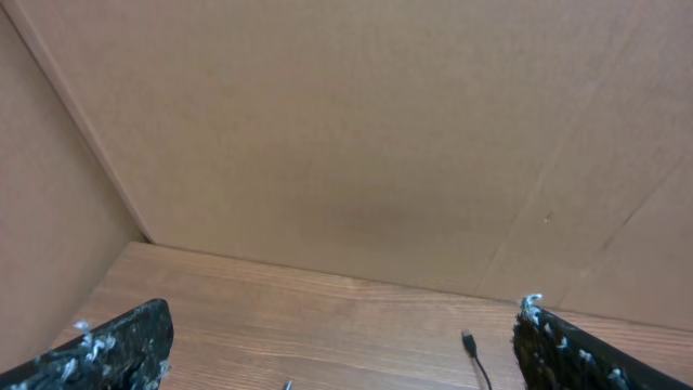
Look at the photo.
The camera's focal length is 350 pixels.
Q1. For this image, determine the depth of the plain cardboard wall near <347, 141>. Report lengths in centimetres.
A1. Maybe 48.1 centimetres.

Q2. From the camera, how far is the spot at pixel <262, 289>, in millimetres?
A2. Close to 684 millimetres.

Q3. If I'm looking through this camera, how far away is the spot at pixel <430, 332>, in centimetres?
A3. It's about 62.4 centimetres away.

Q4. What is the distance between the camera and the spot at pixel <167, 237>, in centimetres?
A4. Roughly 74.1 centimetres from the viewpoint.

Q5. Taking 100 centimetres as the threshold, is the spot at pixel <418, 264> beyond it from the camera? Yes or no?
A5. No

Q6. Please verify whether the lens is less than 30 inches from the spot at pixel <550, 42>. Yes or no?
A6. Yes

